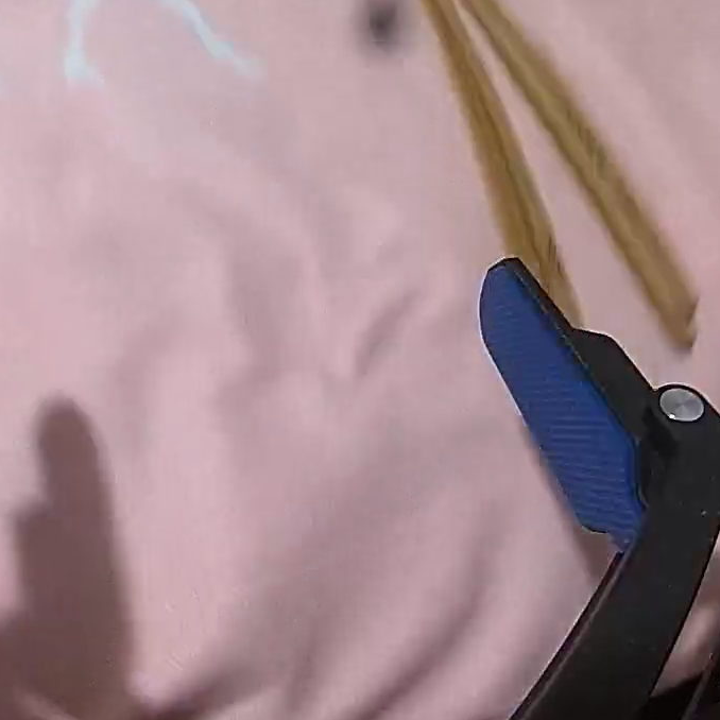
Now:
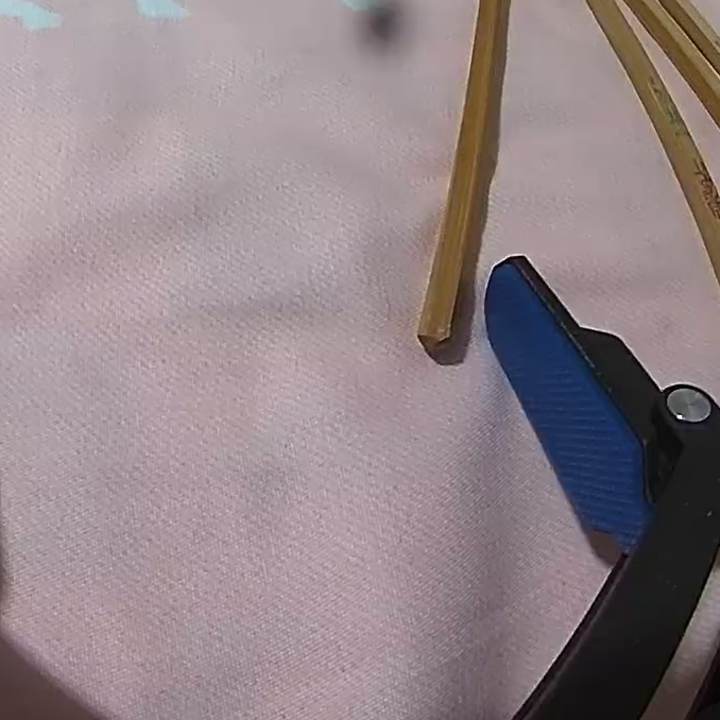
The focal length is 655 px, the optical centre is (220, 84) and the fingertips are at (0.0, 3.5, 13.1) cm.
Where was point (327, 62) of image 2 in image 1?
[223, 124]
